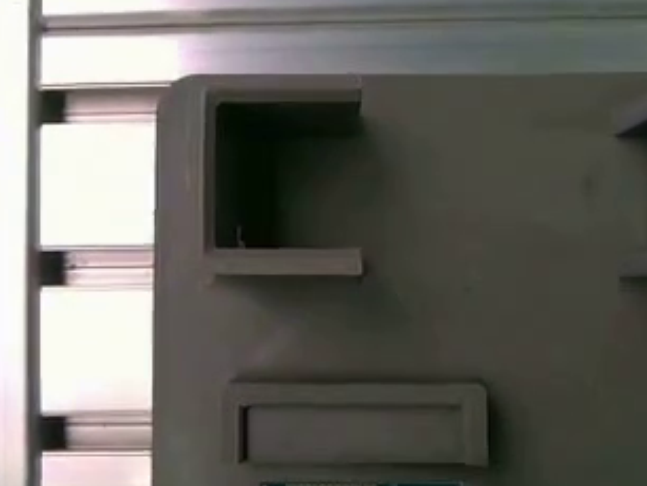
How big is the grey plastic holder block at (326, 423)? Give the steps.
Physical size ~ 5.7 cm
Edges: (225, 423), (487, 423)
Size in the image = 487 - 225 = 262 px
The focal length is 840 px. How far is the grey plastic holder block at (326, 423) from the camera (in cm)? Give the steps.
Depth = focal length * physical size / size in the image = 840 * 5.7 / 262 = 18.3 cm
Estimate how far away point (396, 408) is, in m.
0.184
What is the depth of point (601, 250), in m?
0.194
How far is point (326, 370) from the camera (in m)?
0.194
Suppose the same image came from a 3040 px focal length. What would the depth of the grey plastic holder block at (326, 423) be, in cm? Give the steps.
Depth = focal length * physical size / size in the image = 3040 * 5.7 / 262 = 66.1 cm
